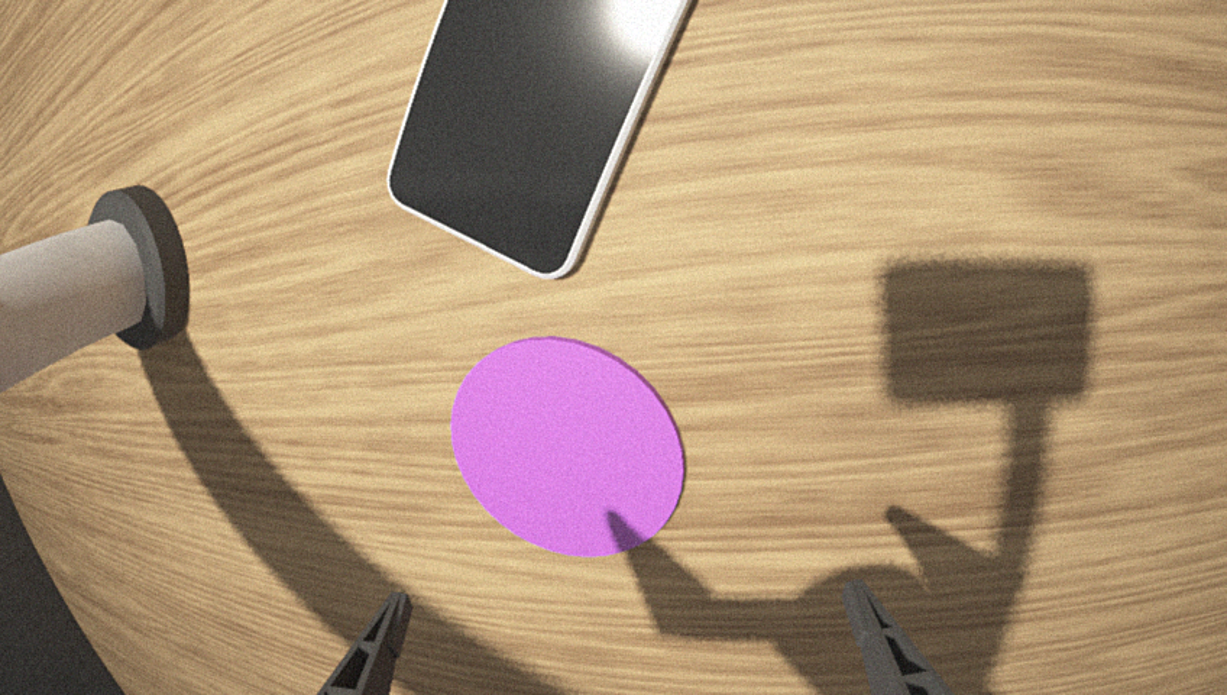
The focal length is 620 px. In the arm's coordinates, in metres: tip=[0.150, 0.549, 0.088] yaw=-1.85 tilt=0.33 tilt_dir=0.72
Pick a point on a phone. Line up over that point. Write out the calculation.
Phone: at (527, 120)
Going straight down, the gripper lands at: (695, 423)
Gap right in the image ≈ -0.053 m
Gap up in the image ≈ 0.104 m
Image right, in the arm's axes = (cos(yaw), sin(yaw)) = (cos(-1.85), sin(-1.85)) = (-0.276, -0.961)
Image up, in the arm's axes = (-sin(yaw), cos(yaw)) = (0.961, -0.276)
Move = gap right · image right + gap up · image up = -0.053 · (-0.276, -0.961) + 0.104 · (0.961, -0.276) = (0.115, 0.022) m
New position = tip + move = (0.150, 0.549) + (0.115, 0.022) = (0.265, 0.571) m
Length of the move = √(0.115² + 0.022²) = 0.117 m
Lined up before the move (within 0.02 m)? 0.117 ≥ 0.02, so no
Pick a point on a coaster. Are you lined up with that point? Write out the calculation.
Coaster: at (567, 446)
Going straight down, the gripper lands at: (695, 423)
Gap right in the image ≈ -0.046 m
Gap up in the image ≈ -0.012 m
Image right, in the arm's axes = (cos(yaw), sin(yaw)) = (cos(-1.85), sin(-1.85)) = (-0.276, -0.961)
Image up, in the arm's axes = (-sin(yaw), cos(yaw)) = (0.961, -0.276)
Move = gap right · image right + gap up · image up = -0.046 · (-0.276, -0.961) + (-0.012) · (0.961, -0.276) = (0.001, 0.048) m
New position = tip + move = (0.150, 0.549) + (0.001, 0.048) = (0.151, 0.597) m
Length of the move = √(0.001² + 0.048²) = 0.048 m
Lined up (within 0.02 m)? 0.048 ≥ 0.02, so no
